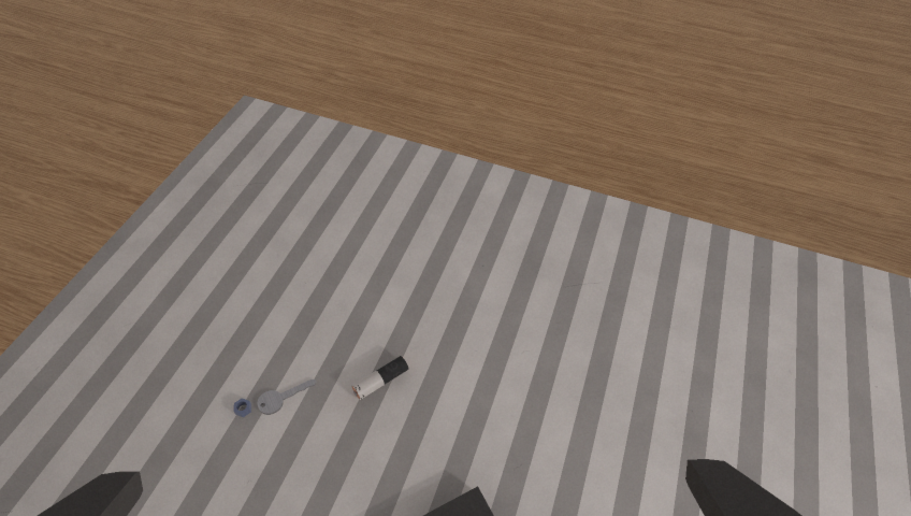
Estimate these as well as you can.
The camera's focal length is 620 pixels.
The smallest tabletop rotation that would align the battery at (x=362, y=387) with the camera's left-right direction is 37 deg.
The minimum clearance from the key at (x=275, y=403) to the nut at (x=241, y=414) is 0.5 centimeters.
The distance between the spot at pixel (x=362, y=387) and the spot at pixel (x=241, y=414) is 10.2 centimeters.
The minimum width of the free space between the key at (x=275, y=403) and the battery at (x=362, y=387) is 3.3 centimeters.
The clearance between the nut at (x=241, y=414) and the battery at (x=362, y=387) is 8.6 centimeters.
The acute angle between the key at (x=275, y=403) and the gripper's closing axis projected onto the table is 38 deg.
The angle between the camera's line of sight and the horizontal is 52 deg.
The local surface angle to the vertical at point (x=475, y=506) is 90 deg.
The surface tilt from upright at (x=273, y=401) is 90 deg.
